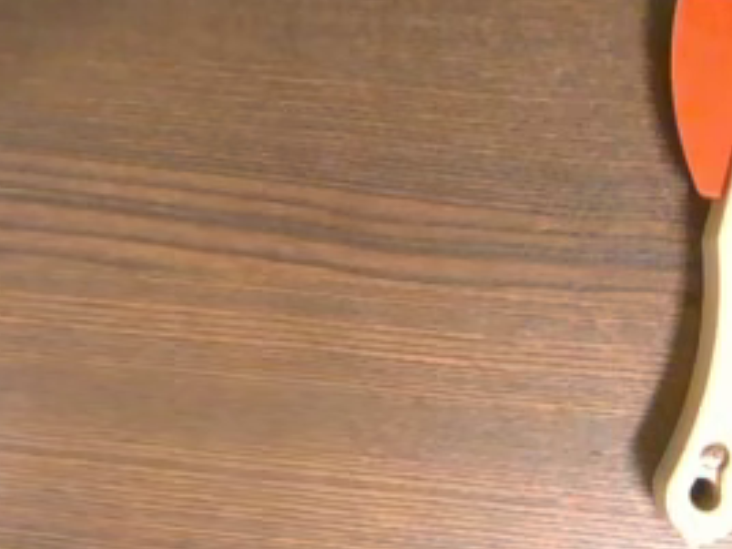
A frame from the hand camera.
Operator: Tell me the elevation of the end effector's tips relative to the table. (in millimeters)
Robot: 220 mm
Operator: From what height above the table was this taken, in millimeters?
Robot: 318 mm
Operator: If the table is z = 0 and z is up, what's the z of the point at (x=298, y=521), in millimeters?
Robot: 0 mm
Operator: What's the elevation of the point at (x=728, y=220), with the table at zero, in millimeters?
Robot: 17 mm
